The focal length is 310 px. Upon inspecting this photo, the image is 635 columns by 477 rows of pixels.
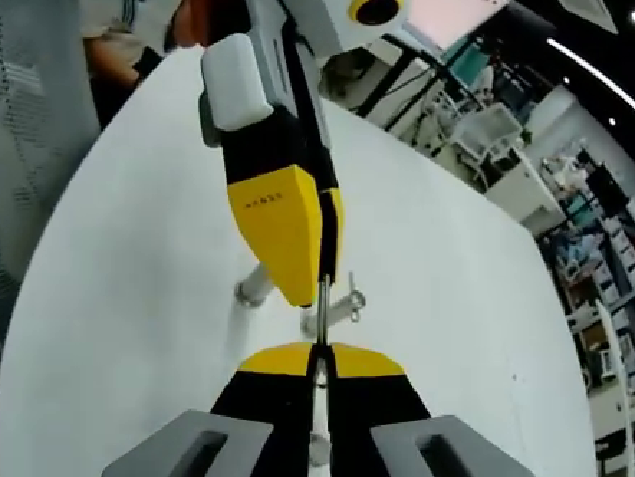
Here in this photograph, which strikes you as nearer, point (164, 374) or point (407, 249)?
point (164, 374)

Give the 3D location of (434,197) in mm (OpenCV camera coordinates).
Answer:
(216, -73, 530)

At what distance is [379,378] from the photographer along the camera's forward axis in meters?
0.082

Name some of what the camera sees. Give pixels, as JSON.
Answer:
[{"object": "cotter pin", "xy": [326, 309]}]

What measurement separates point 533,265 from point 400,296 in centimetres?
68.1

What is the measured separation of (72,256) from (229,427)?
181 mm

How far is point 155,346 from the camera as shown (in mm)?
167

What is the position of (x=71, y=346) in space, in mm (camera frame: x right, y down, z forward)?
(-148, 71, 132)

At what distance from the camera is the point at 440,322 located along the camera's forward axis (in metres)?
0.341

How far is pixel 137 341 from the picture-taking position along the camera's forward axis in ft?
0.531

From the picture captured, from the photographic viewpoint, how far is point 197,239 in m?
0.227

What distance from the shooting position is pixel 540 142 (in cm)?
441.6

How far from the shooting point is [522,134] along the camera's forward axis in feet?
10.615

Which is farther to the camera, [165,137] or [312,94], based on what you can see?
[165,137]

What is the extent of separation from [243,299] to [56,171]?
0.190m

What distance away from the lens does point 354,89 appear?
215.4cm

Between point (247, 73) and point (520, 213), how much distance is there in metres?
3.668

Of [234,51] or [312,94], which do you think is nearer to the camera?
[234,51]
